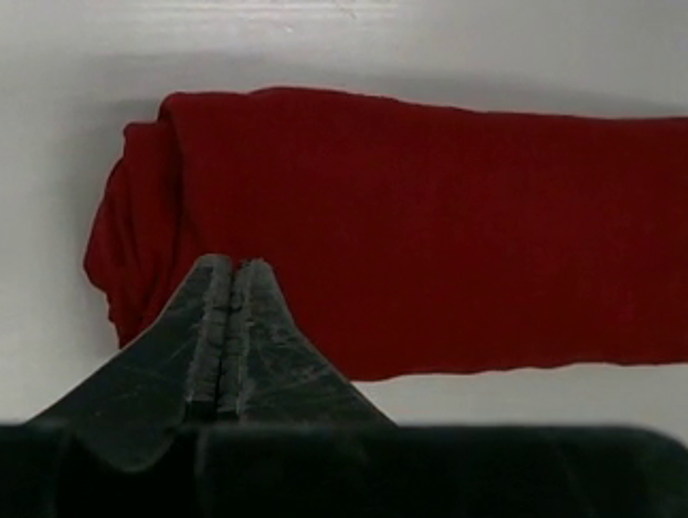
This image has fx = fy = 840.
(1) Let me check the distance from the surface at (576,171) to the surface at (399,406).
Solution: 119 mm
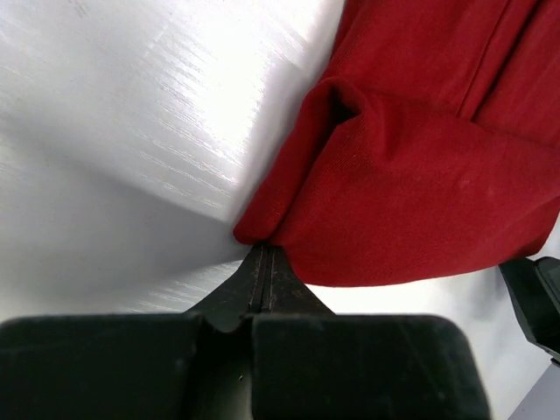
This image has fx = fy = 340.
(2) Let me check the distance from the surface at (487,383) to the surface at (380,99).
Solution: 468 mm
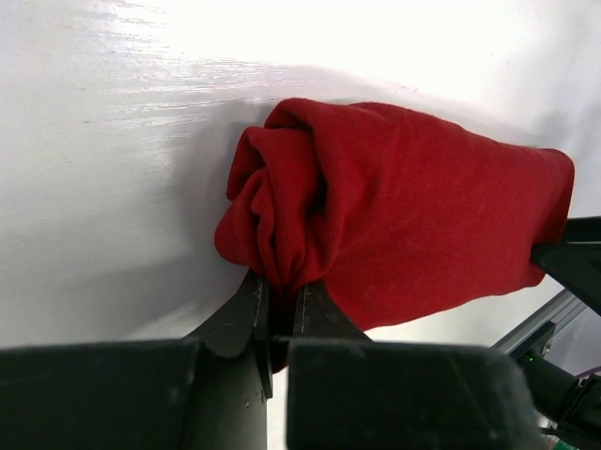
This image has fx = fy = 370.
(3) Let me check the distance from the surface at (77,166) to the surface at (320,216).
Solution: 72 mm
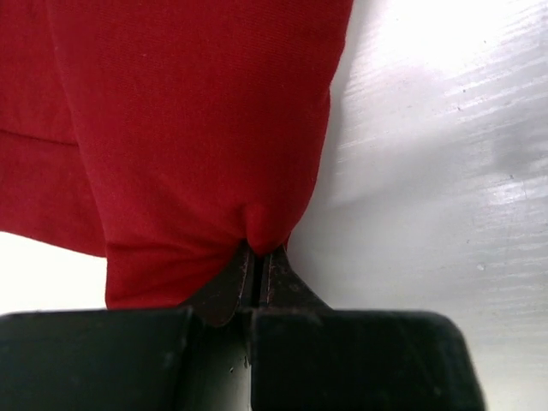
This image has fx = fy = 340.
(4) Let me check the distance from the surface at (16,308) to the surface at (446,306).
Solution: 284 mm
